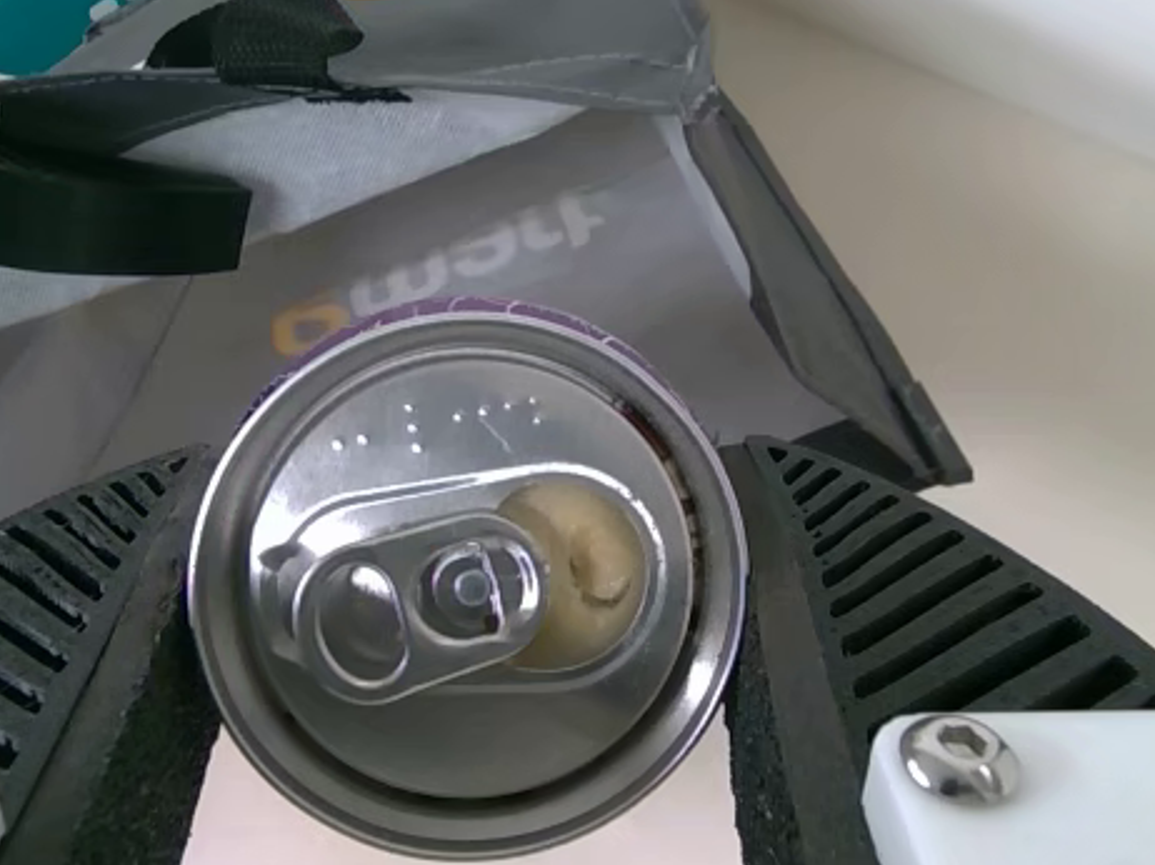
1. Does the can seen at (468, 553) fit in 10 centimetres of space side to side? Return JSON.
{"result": true}
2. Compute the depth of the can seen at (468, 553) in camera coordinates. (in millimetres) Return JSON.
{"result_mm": 93}
